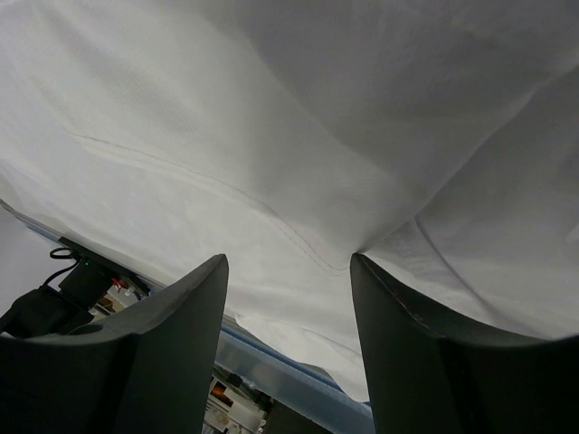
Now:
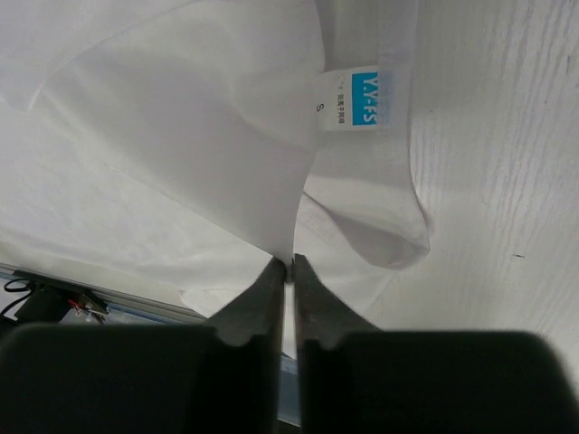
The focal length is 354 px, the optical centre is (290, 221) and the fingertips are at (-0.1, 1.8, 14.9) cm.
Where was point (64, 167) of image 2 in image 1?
[126, 173]
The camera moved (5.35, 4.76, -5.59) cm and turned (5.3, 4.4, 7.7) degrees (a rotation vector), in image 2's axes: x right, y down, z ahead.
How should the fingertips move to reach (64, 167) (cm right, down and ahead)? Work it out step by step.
In image 1: (126, 173)
Lens distortion: small
Corrected for the turn = (126, 173) rotated by (-5.3, -4.4, -7.7) degrees = (90, 230)
Parallax in y = 230 - 167 = 63 px
Pixels from centre = 230 - 221 = 9 px
Depth = (focal length · move down - pixels from centre · move ahead) / parallax = (354 · 4.76 - 9 · (-5.59)) / 63 = (1685.04 - (-50.31)) / 63 = 1735.35 / 63 = 27.5 cm
Right of the camera ≈ -17.7 cm
Down from the camera ≈ -4.3 cm
Offset = (right, down, depth) - fingertips = (-17.7, -4.3, 27.5) - (-0.1, 1.8, 14.9) = (-17.6, -6.1, 12.6) cm
Is that point where the fingertips would close? no
